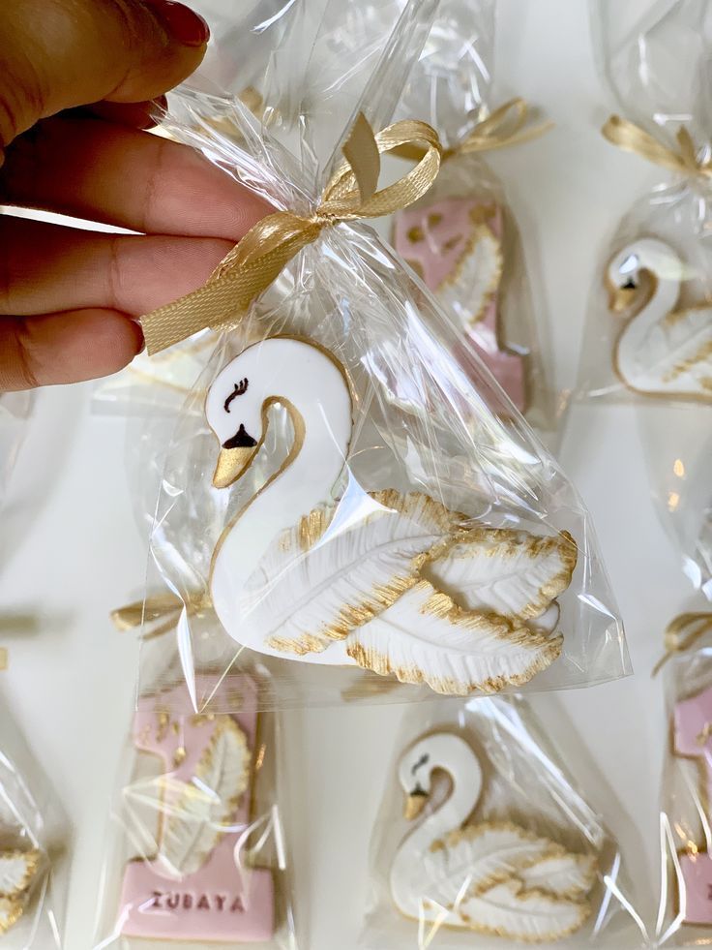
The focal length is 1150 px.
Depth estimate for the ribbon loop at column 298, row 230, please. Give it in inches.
9.7 inches

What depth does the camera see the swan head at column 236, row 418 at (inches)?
9.5 inches

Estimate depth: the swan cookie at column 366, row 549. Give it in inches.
9.3 inches

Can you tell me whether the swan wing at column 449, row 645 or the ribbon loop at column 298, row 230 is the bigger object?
the ribbon loop

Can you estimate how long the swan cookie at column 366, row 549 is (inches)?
3.4 inches

